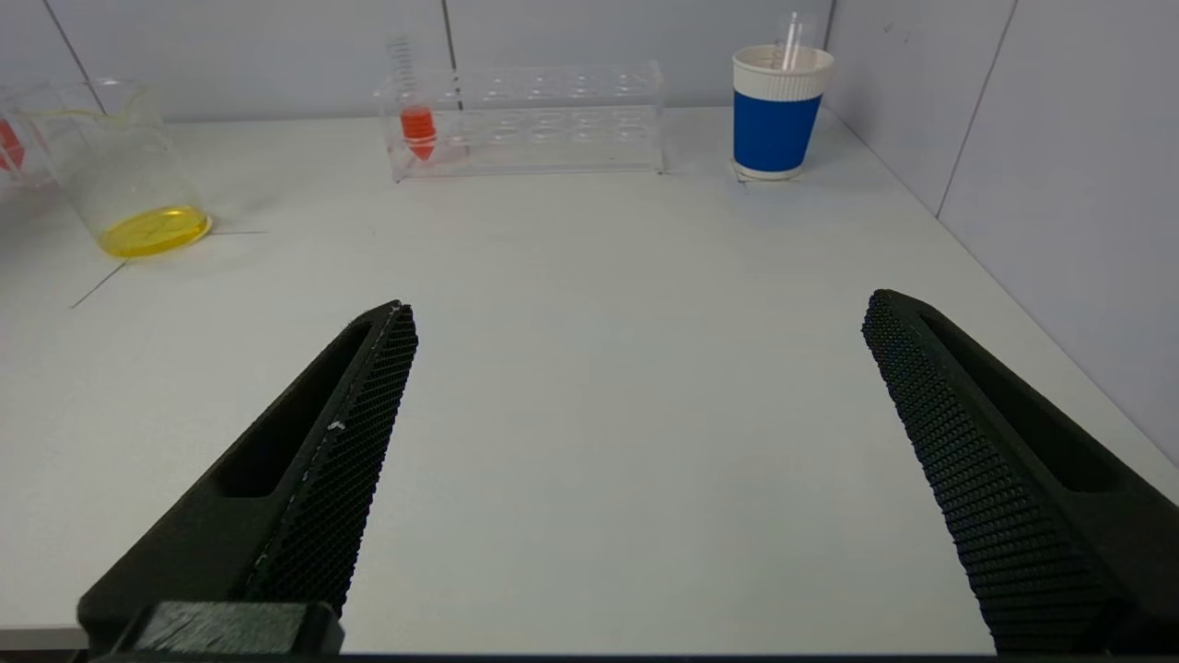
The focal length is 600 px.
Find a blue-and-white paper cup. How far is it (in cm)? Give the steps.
Position in the image: (776, 95)
Edge pixels: (783, 70), (783, 179)
Size in pixels = 179 - 70 = 109 px
True size ≈ 8.7 cm
Depth = focal length × true size / size in pixels = 600 × 8.7 / 109 = 47.9 cm
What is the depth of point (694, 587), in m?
0.224
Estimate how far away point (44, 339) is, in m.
0.357
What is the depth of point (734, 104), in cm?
48.5
